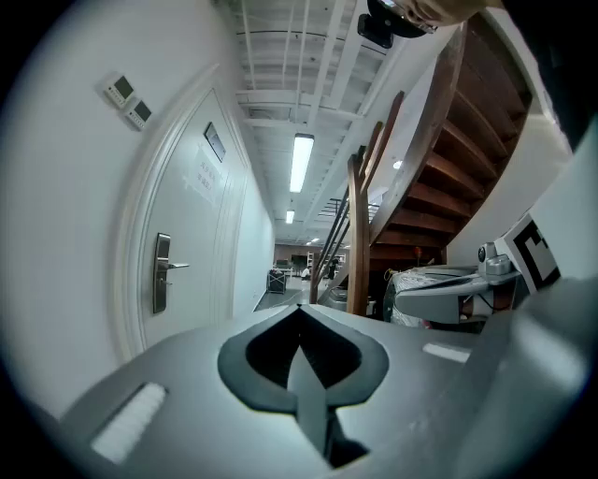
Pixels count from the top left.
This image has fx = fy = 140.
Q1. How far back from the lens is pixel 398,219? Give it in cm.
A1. 107.6cm

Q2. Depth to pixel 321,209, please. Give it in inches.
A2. 122.0in

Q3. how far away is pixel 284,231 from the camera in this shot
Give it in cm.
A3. 433.6cm

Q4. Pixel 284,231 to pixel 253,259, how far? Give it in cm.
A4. 227.9cm

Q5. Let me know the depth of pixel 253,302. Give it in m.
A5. 2.244m

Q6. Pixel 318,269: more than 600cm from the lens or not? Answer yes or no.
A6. no

